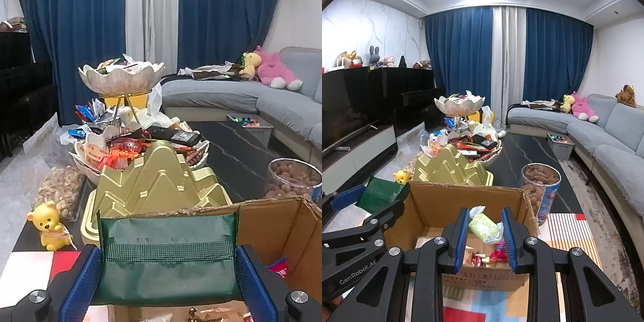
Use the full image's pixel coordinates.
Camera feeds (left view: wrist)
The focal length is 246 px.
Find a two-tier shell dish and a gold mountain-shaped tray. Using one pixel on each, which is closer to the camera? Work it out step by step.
Two-tier shell dish: pixel (123, 78), depth ~ 44.7 cm
Gold mountain-shaped tray: pixel (159, 182), depth ~ 28.9 cm
Depths: 28.9 < 44.7
Closer: gold mountain-shaped tray
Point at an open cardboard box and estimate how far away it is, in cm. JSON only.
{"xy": [311, 246], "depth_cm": 26.1}
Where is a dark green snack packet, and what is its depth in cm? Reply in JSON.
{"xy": [167, 257], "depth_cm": 11.4}
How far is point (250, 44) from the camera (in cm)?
231.5
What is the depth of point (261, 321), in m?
0.075
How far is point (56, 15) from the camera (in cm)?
187.4
